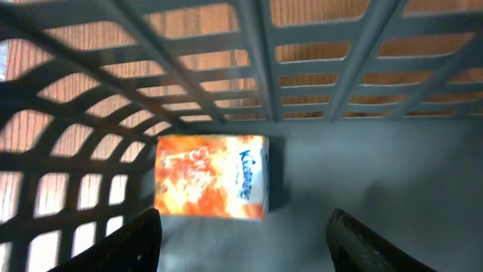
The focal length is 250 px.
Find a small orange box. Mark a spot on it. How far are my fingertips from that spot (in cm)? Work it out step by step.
Where the fingertips would meet: at (241, 223), depth ≈ 9.5 cm
Small orange box: at (212, 166), depth ≈ 14.8 cm
Ahead = object depth − fingertip depth = 14.8 − 9.5 = 5.3 cm
Right of the fingertips ≈ -1.8 cm
Down from the fingertips ≈ -1.6 cm
Total distance = √(ahead² + right² + down²) = √(5.3² + (-1.8)² + (-1.6)²) = 5.8 cm
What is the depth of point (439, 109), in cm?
14.5
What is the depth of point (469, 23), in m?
0.073
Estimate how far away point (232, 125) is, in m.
0.182
